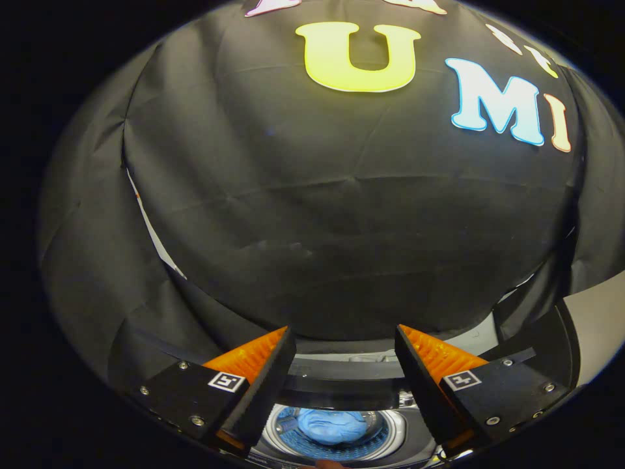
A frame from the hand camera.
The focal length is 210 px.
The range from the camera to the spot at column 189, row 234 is 528 millimeters.
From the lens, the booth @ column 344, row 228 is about 594 millimeters away.
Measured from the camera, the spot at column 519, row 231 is 519 millimeters away.
